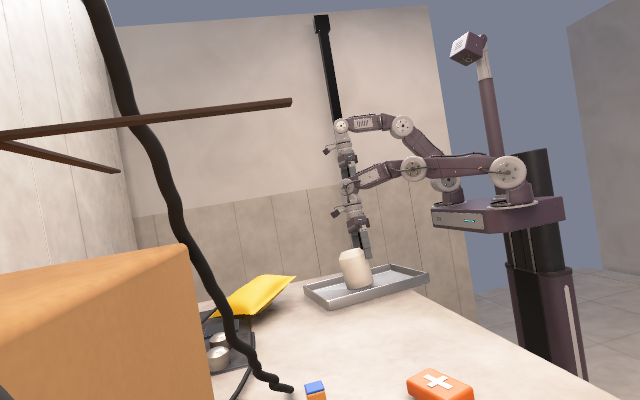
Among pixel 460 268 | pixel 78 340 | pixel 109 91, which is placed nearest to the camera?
pixel 78 340

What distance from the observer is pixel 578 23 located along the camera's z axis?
3727 mm

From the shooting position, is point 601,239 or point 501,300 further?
point 601,239

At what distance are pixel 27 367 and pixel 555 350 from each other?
1.59 m

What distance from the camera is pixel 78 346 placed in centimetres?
16.8

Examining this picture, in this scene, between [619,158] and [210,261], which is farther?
[619,158]

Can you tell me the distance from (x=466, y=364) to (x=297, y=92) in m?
2.15

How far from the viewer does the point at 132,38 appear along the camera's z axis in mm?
2322

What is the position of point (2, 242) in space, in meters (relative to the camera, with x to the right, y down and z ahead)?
(-0.936, 0.125, 1.083)

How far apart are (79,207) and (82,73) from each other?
77.2 centimetres

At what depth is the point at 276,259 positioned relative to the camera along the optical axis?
2.48 metres

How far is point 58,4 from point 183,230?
2031 millimetres

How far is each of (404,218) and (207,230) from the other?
1.37m

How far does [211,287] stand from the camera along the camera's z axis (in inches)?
16.22

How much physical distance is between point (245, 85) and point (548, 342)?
2160 millimetres

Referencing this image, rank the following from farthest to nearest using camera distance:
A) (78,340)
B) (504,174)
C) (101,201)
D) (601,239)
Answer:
(601,239)
(101,201)
(504,174)
(78,340)

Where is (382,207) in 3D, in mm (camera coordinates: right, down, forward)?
(448, 54, 2630)

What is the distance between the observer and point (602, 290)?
336.2 centimetres

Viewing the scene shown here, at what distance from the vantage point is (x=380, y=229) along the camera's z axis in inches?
103.36

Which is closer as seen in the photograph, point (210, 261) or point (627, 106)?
point (210, 261)

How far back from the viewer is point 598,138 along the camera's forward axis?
3725 millimetres

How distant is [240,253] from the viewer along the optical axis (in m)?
2.44

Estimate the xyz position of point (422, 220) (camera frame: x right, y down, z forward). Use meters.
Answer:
(0.751, 0.150, 2.689)
